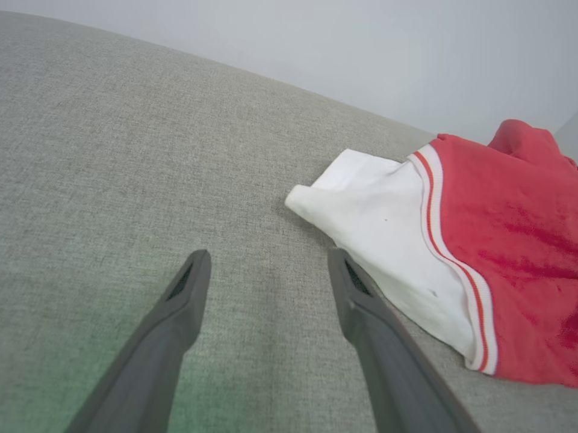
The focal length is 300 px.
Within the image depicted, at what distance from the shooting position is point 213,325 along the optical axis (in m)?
0.13

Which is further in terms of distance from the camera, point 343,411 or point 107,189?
point 107,189

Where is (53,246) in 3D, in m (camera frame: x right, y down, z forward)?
(-0.107, 0.014, 0.127)

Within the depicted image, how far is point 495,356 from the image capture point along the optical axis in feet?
0.51

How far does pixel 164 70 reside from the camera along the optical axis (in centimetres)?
26.8

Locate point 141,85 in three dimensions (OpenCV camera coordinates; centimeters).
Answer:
(-11.9, -10.7, 23.6)

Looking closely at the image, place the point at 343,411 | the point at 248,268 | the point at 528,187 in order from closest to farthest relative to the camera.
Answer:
the point at 343,411, the point at 248,268, the point at 528,187

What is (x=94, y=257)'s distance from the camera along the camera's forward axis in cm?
13.0

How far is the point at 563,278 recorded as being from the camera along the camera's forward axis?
19.8cm

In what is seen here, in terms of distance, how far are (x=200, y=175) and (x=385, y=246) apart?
0.394 ft

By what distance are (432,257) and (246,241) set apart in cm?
11.2

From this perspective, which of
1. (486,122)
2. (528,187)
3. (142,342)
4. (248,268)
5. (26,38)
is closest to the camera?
(142,342)

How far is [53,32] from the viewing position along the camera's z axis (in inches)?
10.36

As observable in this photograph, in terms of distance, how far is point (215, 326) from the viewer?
5.04 inches

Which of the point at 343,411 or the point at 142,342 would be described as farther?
the point at 343,411

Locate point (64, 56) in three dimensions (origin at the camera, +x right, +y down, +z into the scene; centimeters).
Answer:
(-18.7, -13.4, 23.6)

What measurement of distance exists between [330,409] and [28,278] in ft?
0.46

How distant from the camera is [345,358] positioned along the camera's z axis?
139 mm

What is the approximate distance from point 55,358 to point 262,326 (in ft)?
0.27

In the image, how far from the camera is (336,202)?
17.5 centimetres

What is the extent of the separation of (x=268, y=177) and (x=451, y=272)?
0.423 feet

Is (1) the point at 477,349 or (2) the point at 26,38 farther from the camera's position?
(2) the point at 26,38

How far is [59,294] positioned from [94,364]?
0.03m
